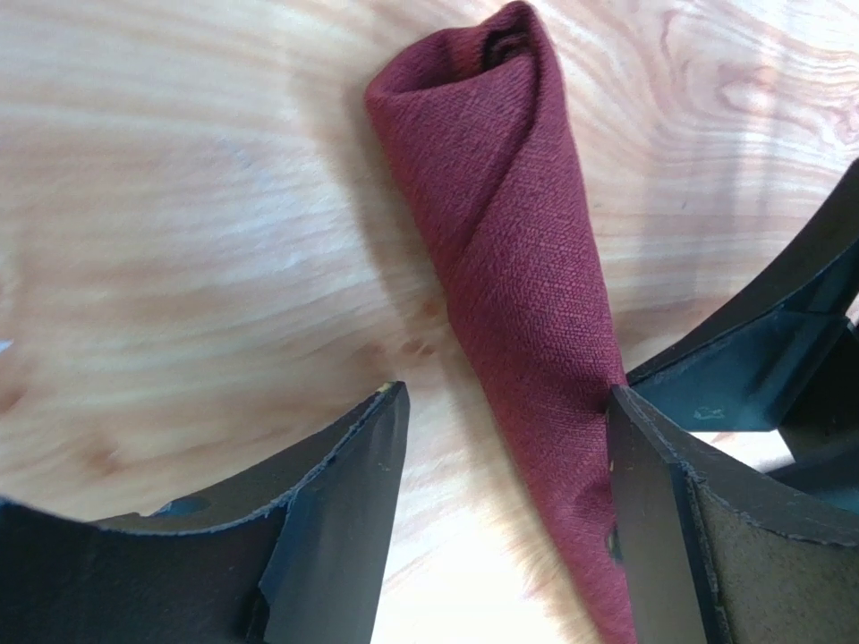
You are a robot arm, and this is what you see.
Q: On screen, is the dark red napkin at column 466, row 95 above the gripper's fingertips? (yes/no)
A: Yes.
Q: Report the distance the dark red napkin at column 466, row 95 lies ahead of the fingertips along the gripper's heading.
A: 0.03 m in the pointing direction.
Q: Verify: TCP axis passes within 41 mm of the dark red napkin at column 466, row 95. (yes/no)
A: No
